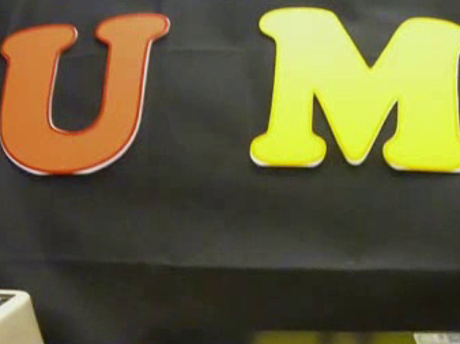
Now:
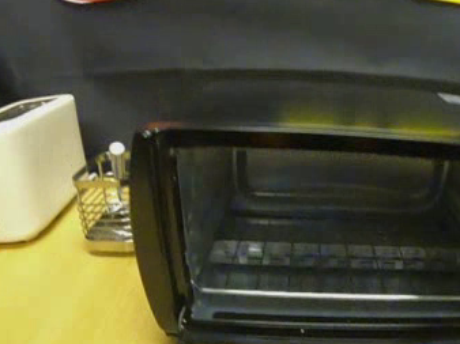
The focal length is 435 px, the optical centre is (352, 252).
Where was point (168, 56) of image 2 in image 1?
[130, 244]
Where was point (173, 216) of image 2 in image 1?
out of view
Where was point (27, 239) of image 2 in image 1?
out of view
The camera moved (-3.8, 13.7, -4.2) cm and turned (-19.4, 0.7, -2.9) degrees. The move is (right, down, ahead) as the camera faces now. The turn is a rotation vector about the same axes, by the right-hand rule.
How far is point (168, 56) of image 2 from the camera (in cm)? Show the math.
Match in image 1: (130, 244)
Lens distortion: too large to triangulate
Depth by eye ≈ 60.7 cm
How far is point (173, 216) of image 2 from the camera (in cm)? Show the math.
Match in image 1: out of view, so can't triangulate
Depth by eye ≈ 26.9 cm
